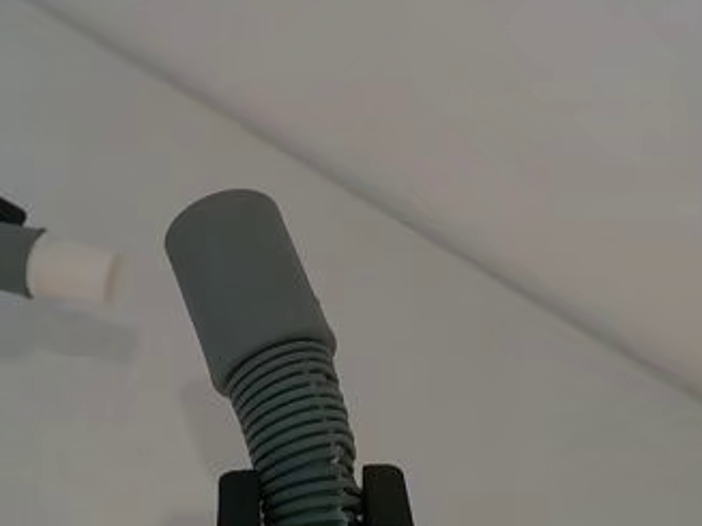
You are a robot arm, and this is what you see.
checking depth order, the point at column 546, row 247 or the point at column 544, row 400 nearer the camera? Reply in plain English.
the point at column 544, row 400
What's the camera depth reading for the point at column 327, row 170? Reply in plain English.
54.0 cm, roughly.
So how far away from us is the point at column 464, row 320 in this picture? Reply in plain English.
Around 44.4 cm.
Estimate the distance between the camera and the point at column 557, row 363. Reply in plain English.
Approximately 43.5 cm.
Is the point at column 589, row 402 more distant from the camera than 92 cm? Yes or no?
no
